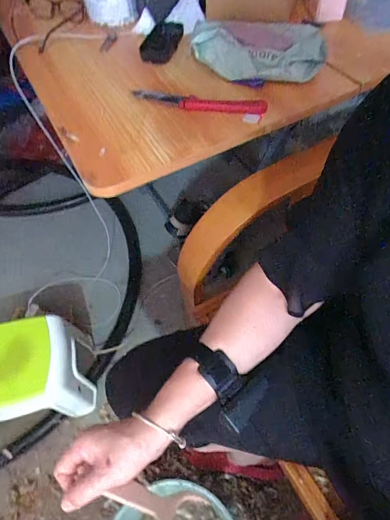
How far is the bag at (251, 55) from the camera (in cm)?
53.3
